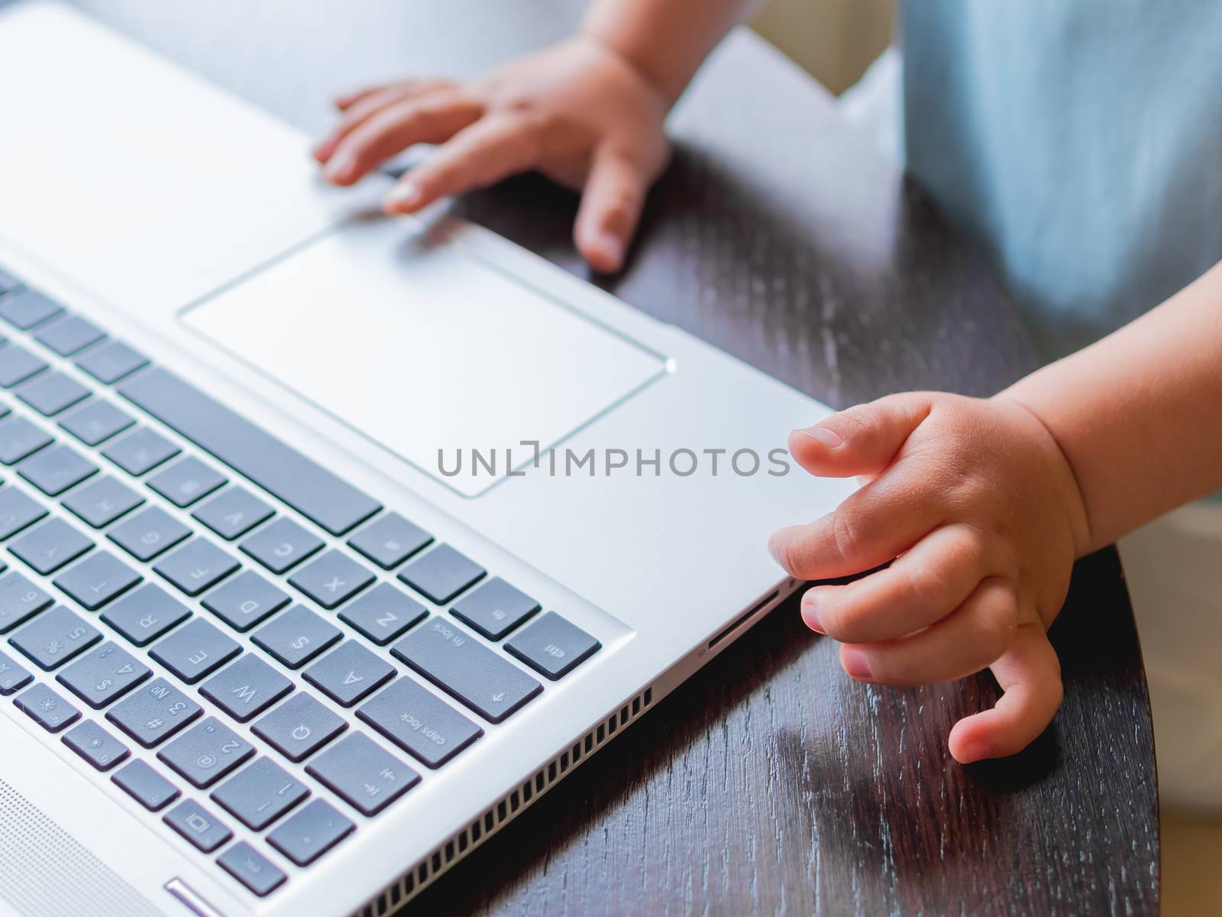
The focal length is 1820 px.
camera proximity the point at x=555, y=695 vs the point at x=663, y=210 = The point at x=555, y=695
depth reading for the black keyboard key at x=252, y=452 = 51.4 cm
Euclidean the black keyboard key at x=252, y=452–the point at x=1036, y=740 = 22.8 cm
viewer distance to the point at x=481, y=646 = 45.7 cm
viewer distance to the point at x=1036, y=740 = 45.7 cm
